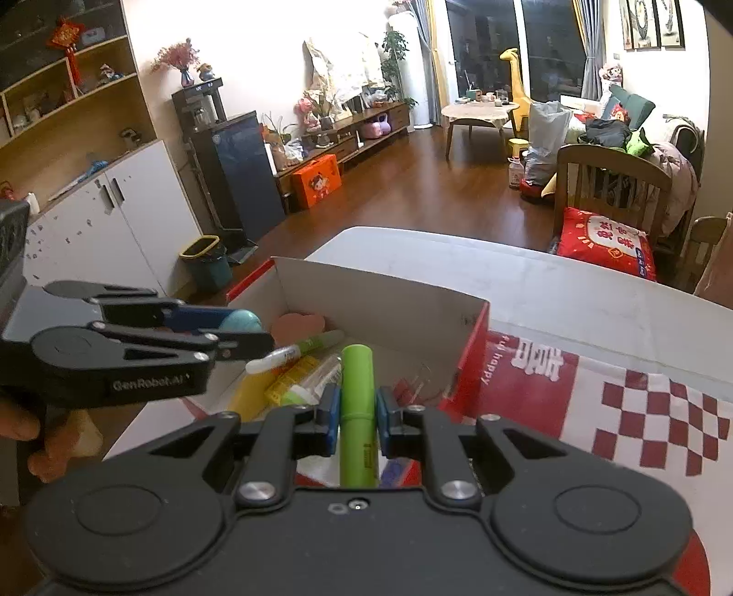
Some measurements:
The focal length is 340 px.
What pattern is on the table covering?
Dark red and white checks
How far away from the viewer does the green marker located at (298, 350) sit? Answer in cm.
38.3
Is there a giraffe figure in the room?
Yes, a yellow giraffe figure stands near the window.
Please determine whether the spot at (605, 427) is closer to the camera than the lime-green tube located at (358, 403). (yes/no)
No.
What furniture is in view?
Tables, wooden chairs, cabinets, a sofa and a low TV stand
